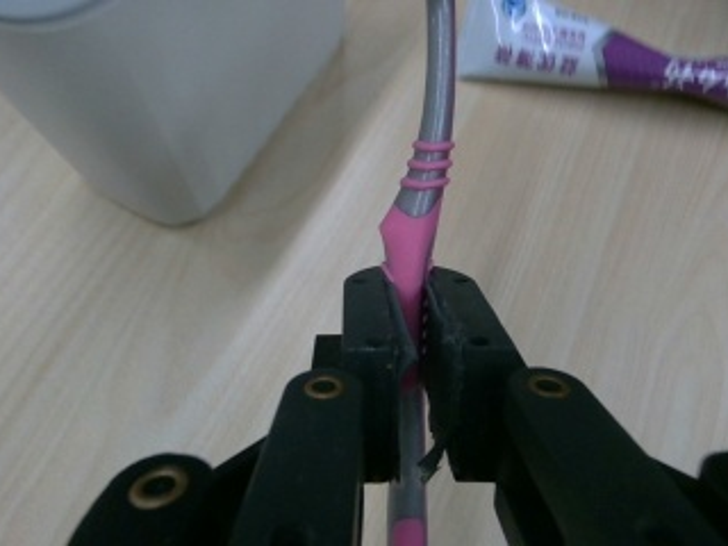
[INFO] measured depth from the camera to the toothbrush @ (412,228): 9 cm
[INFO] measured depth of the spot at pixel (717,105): 25 cm
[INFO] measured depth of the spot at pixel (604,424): 6 cm
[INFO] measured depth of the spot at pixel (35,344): 19 cm
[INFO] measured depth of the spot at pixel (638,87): 23 cm
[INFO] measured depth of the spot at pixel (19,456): 18 cm
